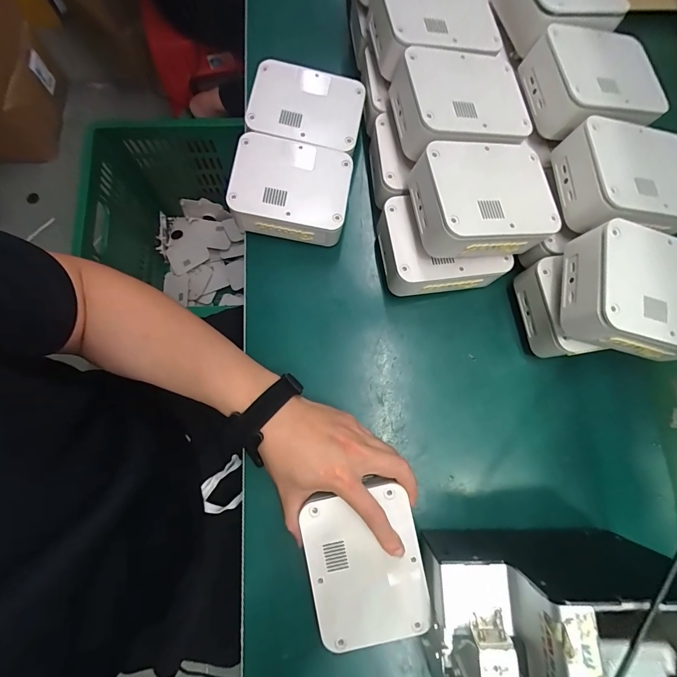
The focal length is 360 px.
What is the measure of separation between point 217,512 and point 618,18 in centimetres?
69.0

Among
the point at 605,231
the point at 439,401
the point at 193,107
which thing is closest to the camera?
the point at 605,231

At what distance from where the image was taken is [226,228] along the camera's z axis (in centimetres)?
110.5

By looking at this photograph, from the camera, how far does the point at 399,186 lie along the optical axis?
0.38 metres

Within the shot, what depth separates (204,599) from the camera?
414 millimetres

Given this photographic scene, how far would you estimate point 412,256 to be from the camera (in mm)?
361

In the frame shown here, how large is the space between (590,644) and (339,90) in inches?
21.17

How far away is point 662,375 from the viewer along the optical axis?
1.344 ft

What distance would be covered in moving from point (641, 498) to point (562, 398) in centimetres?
11.7

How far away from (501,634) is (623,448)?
23.4cm

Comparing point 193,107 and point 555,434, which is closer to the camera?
point 555,434

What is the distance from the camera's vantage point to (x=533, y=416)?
38.1 cm

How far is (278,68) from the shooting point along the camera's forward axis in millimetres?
411

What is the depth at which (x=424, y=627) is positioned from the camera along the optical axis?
306 mm

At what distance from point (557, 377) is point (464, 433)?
0.12m

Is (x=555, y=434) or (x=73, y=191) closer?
(x=555, y=434)

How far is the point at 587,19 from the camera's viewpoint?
1.158 ft

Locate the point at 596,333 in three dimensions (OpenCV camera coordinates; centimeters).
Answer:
(22.3, -0.5, 31.0)

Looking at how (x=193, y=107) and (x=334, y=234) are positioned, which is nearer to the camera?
(x=334, y=234)

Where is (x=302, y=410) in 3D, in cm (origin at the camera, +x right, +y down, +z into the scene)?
(-3.2, 6.5, 32.5)

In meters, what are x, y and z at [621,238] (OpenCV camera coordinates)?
(0.235, -0.083, 0.297)

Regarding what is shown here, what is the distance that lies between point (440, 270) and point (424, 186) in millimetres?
83

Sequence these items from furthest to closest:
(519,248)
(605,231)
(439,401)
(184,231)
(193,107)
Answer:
(184,231) > (193,107) > (439,401) > (519,248) > (605,231)
